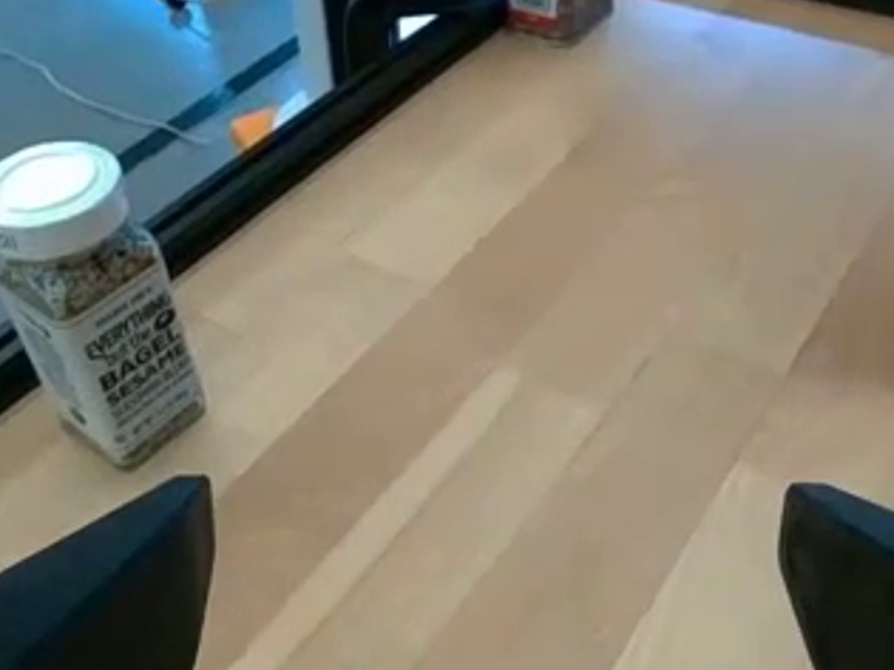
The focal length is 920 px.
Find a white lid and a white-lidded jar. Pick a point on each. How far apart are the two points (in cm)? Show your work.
White lid: pixel (52, 208), depth ≈ 26.6 cm
White-lidded jar: pixel (78, 268), depth ≈ 27.8 cm
Offset in the image plane ≈ 1.7 cm
Depth offset = 27.8 − 26.6 = 1.2 cm
Distance = √(offset in the image plane² + depth offset²) = √(1.7² + 1.2²) = 2.1 cm
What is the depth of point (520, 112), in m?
0.48
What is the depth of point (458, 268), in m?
0.40
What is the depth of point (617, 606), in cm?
28.3
